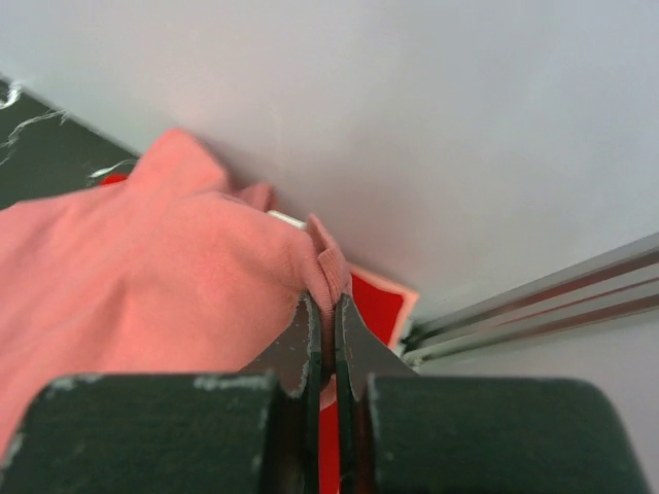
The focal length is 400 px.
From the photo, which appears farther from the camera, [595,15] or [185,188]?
[185,188]

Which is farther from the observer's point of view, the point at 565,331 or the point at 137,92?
the point at 137,92

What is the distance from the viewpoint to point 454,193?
23.1 centimetres

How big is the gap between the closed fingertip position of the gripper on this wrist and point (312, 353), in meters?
0.058

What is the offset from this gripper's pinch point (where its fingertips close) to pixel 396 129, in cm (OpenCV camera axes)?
(3.5, -8.3, 6.1)

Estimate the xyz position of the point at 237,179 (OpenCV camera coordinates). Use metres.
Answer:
(-0.075, -0.056, 0.315)

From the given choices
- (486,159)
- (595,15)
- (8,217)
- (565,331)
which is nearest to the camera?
(595,15)

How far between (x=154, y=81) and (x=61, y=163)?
5.20 inches

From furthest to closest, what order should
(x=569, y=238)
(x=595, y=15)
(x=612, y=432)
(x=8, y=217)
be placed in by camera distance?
(x=8, y=217)
(x=569, y=238)
(x=595, y=15)
(x=612, y=432)

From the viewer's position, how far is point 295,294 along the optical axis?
0.519ft

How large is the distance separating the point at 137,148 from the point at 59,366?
7.82 inches

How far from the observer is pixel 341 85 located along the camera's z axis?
202 millimetres

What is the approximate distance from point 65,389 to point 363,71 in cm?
18.7

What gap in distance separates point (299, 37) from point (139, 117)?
0.173m

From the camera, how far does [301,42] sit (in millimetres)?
191

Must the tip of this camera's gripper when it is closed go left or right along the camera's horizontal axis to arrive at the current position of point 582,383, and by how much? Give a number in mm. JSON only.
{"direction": "right", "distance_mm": 23}

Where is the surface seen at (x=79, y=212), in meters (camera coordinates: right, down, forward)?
(-0.177, -0.027, 0.278)

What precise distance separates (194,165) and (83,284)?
103 mm

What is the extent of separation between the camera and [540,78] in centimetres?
16.0

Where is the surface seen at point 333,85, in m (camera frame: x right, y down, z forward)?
(0.000, -0.084, 0.204)

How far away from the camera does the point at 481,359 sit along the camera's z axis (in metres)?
0.321

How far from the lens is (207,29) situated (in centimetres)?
20.7

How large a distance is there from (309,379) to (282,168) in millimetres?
221

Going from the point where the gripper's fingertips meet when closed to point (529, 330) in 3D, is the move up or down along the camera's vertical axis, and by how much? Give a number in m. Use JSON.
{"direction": "down", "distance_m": 0.034}

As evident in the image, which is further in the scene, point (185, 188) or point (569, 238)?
point (185, 188)

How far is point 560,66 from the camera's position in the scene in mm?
153

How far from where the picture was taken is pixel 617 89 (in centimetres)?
15.1
